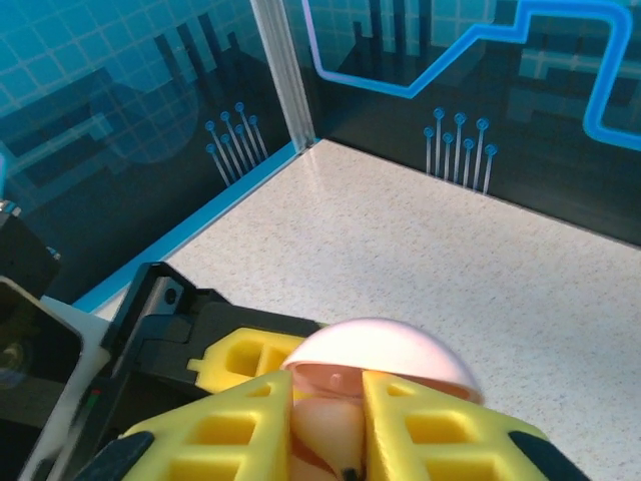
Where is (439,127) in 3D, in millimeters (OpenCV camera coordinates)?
(192, -191, 640)

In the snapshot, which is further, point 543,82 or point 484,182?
point 484,182

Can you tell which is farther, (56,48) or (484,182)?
(484,182)

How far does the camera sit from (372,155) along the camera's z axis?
31.23 inches

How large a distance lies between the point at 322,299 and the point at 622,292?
15.37 inches

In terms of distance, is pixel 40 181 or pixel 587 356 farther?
pixel 40 181

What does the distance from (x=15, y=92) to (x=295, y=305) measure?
1.567 ft

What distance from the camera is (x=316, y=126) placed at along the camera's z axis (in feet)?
2.853

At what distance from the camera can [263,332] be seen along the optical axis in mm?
117

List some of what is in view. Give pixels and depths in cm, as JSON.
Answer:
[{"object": "pale pink earbud", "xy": [336, 416], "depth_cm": 7.4}]

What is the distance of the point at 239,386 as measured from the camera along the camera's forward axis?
0.266ft

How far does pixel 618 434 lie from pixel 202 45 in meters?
0.787

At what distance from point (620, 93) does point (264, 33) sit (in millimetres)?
580

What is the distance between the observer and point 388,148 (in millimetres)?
755

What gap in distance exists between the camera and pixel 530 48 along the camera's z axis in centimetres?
47.3

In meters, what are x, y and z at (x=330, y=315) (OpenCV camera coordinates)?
(0.011, 0.100, 0.555)

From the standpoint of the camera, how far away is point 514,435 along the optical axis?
0.062 m

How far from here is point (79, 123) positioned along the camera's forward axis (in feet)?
1.930
